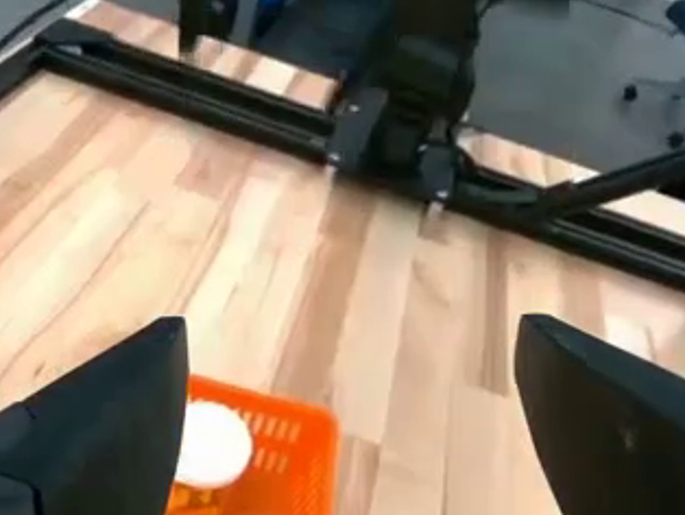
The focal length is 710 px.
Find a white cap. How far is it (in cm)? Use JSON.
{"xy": [214, 448], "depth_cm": 34.7}
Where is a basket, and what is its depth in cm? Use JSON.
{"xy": [278, 500], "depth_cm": 40.7}
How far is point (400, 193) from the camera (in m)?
0.693
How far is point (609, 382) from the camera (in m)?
0.080
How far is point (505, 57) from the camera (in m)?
3.143
